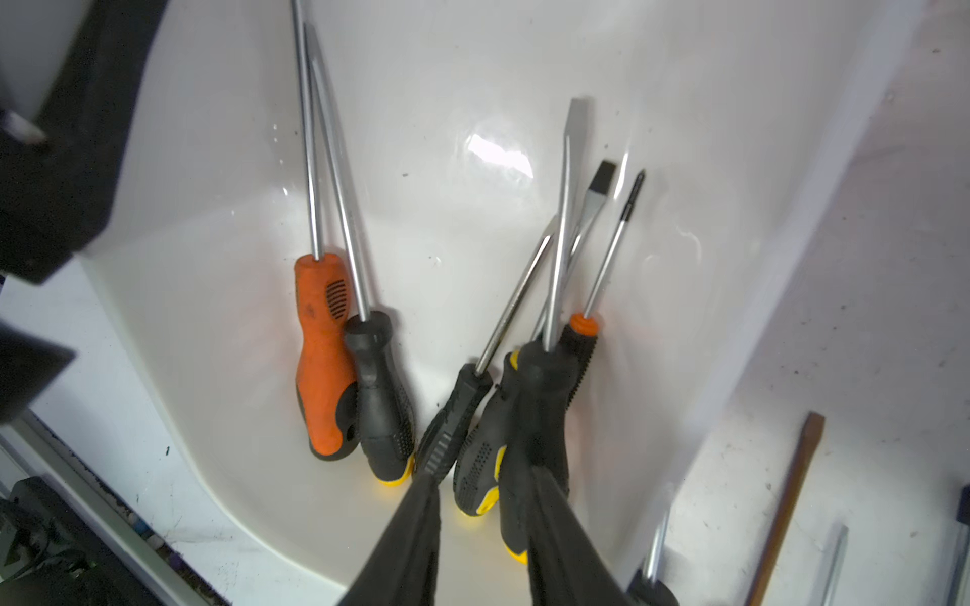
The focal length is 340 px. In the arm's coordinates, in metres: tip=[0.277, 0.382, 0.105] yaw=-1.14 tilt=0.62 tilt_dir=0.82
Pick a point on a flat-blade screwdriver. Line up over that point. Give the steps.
Flat-blade screwdriver: pixel (442, 440)
Going straight down, the gripper lands at: (504, 454)
Error right in the picture ≈ -0.030 m
Error up in the picture ≈ -0.001 m
Picture right, in the arm's axes = (cos(yaw), sin(yaw)) = (cos(-1.14), sin(-1.14)) = (0.418, -0.909)
Picture up, in the arm's axes = (-sin(yaw), cos(yaw)) = (0.909, 0.418)
Move = error right × picture right + error up × picture up = -0.030 × (0.418, -0.909) + (-0.001) × (0.909, 0.418) = (-0.013, 0.027) m
Target = tip + move = (0.277, 0.382) + (-0.013, 0.027) = (0.264, 0.409) m
Length of the move = √((-0.013)² + 0.027²) = 0.030 m
Lined up before the move (within 0.02 m)? 0.030 ≥ 0.02, so no
